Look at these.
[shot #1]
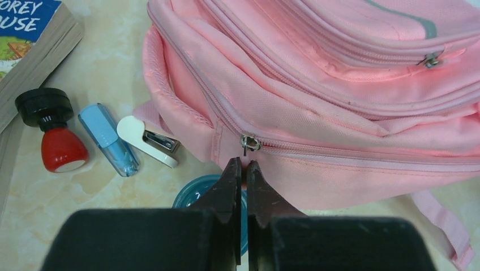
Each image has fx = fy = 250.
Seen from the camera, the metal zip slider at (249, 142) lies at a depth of 5.1 in.
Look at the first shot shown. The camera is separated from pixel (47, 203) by 9.2 in.
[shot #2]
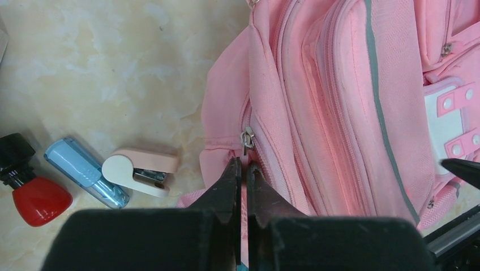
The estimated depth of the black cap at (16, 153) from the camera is 7.6 in.
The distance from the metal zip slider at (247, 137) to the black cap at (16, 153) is 7.6 in.
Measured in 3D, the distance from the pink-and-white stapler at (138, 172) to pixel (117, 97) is 3.0 in.
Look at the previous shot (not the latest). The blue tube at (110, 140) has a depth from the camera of 9.5 in.
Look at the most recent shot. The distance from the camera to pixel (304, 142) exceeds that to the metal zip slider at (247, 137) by 1.0 in.
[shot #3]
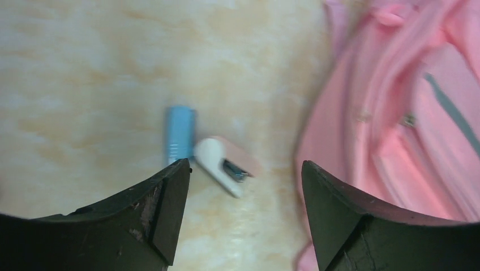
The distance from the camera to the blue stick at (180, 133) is 8.8 in.
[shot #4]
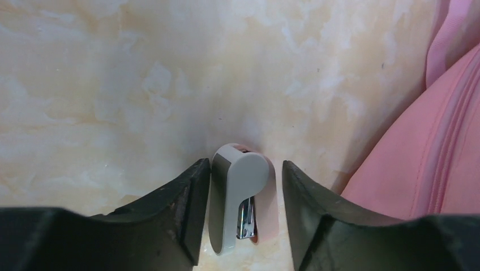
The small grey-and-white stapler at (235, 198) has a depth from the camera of 5.2 in.
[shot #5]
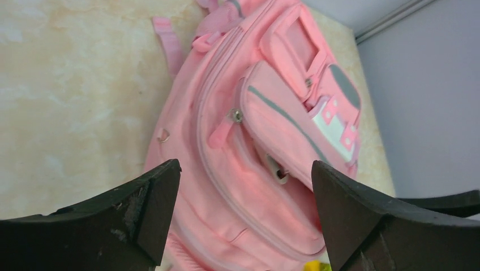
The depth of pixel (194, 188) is 9.1 in.
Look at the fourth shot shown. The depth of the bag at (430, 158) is 5.9 in.
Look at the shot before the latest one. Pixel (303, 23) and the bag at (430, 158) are 4.6 in apart.
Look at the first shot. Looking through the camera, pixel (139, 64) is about 10.9 in away.
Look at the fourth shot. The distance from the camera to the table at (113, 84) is 5.0 in.
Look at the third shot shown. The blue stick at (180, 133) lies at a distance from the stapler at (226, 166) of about 2.1 in.
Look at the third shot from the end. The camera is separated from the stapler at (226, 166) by 9.0 in.
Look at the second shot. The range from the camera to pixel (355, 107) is 6.4 in.
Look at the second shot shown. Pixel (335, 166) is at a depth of 6.7 in.
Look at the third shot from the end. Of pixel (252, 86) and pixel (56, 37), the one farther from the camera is pixel (252, 86).
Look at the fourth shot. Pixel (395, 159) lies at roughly 6.6 in from the camera.
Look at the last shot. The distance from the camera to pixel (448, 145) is 24.3 in.
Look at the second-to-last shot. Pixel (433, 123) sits 6.4 in from the camera.
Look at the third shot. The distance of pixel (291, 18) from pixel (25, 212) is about 12.9 in.
